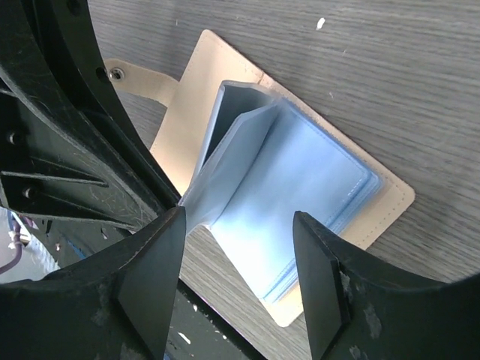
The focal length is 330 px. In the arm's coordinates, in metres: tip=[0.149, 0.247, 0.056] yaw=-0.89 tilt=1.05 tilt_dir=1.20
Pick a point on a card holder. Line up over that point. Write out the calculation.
Card holder: pixel (277, 169)
Where the gripper would land: (279, 210)
Offset right in the picture: about -0.002 m
Offset up in the picture: about 0.023 m
Picture right, in the arm's axes = (cos(yaw), sin(yaw)) = (cos(-0.89), sin(-0.89)) = (0.629, -0.777)
Picture up, in the arm's axes = (-sin(yaw), cos(yaw)) = (0.777, 0.629)
Move = offset right * picture right + offset up * picture up = -0.002 * (0.629, -0.777) + 0.023 * (0.777, 0.629) = (0.017, 0.016) m
Goal = tip + move = (0.149, 0.247) + (0.017, 0.016) = (0.166, 0.263) m
Length of the move = sqrt(0.017^2 + 0.016^2) = 0.023 m
Lined up before moving (within 0.02 m)? 0.023 >= 0.02, so no
